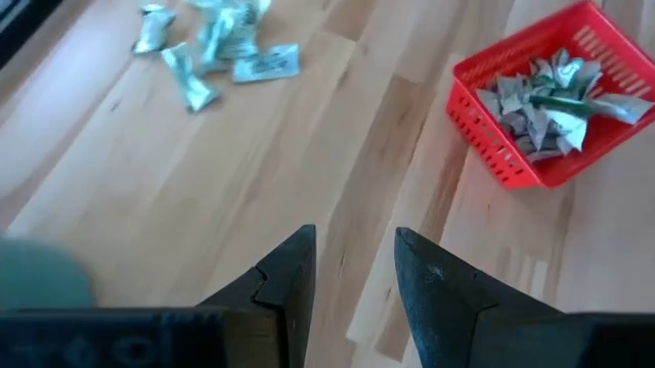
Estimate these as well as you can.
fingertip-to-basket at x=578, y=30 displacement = Right by 21.2 cm, then up by 8.7 cm, then forward by 22.8 cm
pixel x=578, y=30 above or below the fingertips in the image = Above
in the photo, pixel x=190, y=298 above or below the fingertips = Below
